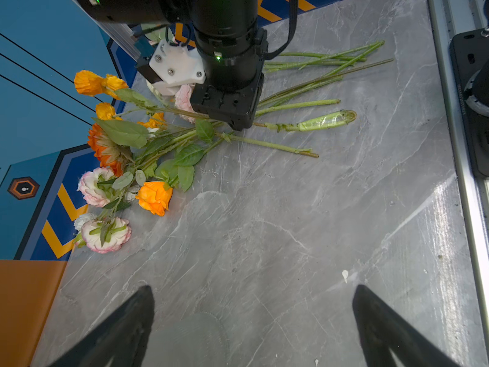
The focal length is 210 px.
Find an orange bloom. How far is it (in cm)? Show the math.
Location: (154, 196)
Edge pixels: (141, 188), (168, 204)
Apparent size = √((168 - 141)² + (204 - 188)²) = 31 px
True size ≈ 5.5 cm
Distance = focal length · true size / apparent size = 210 · 5.5 / 31 = 37.3 cm
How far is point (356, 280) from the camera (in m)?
0.25
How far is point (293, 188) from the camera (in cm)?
31.9
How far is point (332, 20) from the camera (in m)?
0.40
